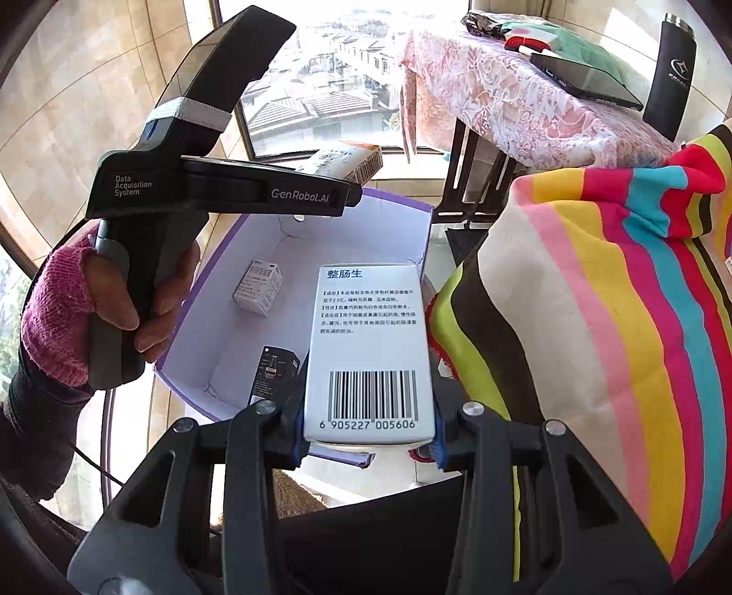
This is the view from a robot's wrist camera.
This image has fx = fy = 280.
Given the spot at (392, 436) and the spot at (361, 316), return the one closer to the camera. the spot at (392, 436)
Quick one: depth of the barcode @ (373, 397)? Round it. about 0.08 m
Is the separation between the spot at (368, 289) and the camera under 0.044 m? no
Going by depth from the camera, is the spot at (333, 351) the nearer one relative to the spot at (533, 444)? no
